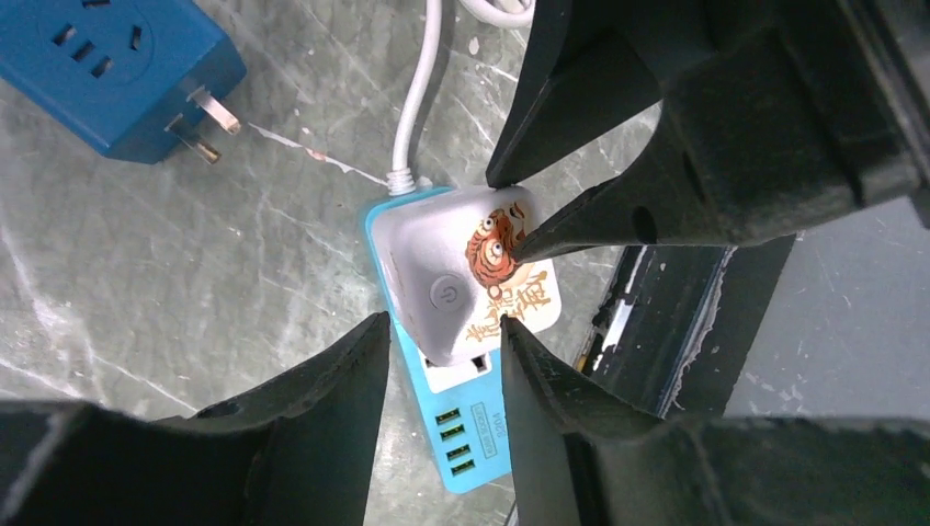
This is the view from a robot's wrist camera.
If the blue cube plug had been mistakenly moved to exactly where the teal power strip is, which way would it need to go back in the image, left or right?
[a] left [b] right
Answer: [a] left
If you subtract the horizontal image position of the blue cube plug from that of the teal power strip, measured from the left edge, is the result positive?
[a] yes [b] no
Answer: [a] yes
